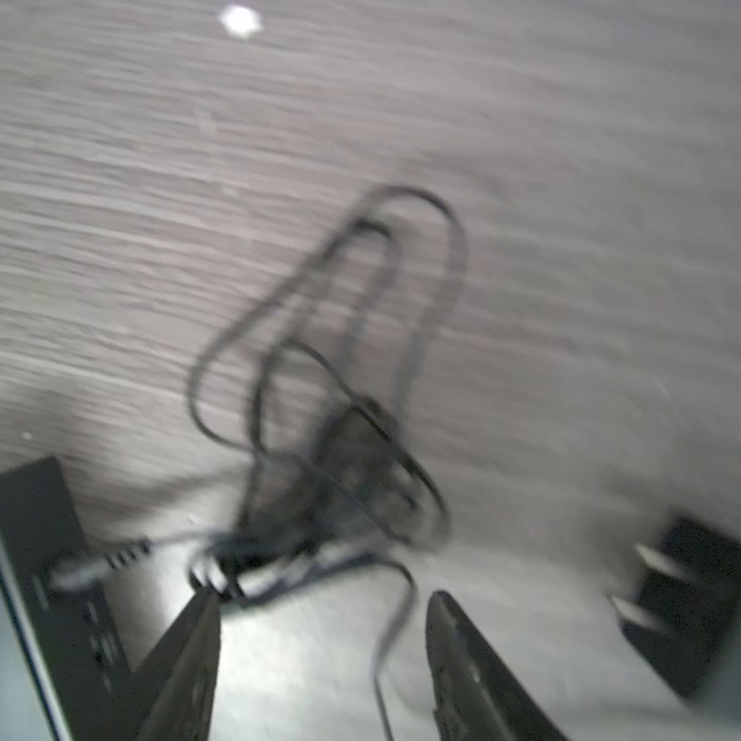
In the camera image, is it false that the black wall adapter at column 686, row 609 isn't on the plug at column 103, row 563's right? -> yes
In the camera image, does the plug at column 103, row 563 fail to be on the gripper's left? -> no
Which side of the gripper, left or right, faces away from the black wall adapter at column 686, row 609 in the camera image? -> left
